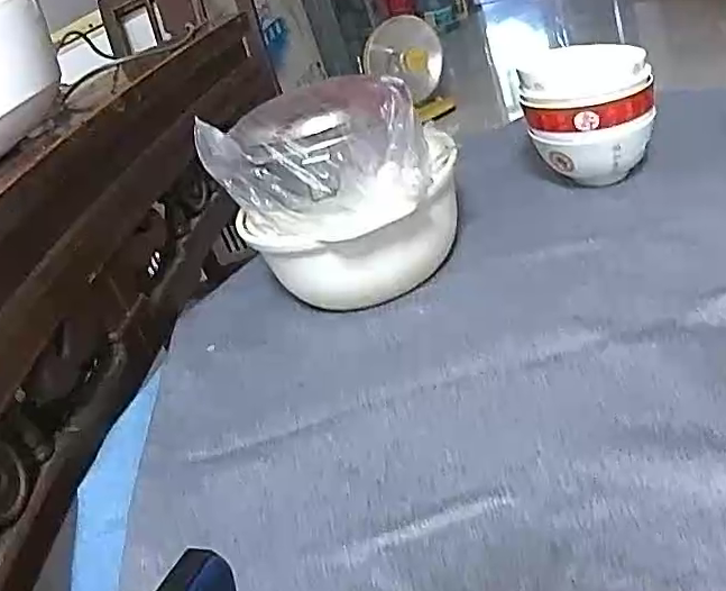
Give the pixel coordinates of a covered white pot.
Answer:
(351, 210)

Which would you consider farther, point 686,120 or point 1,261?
point 686,120

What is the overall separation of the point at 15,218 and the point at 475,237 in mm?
370

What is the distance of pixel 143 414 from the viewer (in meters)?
0.519

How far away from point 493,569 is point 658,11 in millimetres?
3685

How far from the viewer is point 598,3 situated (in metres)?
3.658

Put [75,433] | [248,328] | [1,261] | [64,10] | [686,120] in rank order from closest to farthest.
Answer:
1. [1,261]
2. [75,433]
3. [248,328]
4. [686,120]
5. [64,10]

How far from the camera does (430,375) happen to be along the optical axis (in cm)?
44.5

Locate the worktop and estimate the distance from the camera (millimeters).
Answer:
(548, 497), 332 millimeters

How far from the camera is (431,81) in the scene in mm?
2605

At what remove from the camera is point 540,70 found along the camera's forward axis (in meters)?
0.546

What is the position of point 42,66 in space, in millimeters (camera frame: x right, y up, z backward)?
(-303, 213, -567)

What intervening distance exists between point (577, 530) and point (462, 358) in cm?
16.1

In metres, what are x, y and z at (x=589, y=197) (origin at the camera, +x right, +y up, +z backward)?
(0.192, 0.087, -0.567)

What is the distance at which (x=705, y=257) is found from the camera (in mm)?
449

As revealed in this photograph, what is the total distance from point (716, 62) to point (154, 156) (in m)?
2.544

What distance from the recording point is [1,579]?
15.55 inches

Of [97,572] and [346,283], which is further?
[346,283]

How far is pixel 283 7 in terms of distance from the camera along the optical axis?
7.467ft
